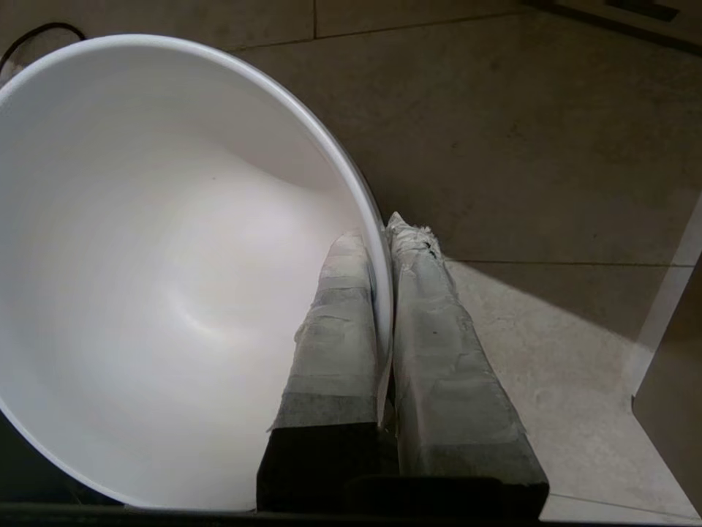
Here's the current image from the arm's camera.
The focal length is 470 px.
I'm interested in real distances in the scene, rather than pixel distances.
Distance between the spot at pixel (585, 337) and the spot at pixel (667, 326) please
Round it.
10 cm
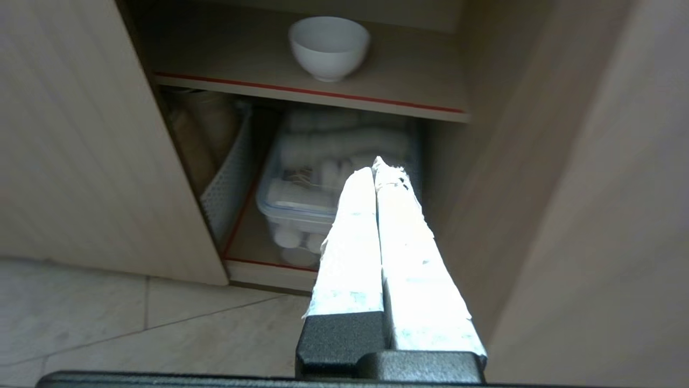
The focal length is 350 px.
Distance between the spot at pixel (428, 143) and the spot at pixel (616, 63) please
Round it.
49 cm
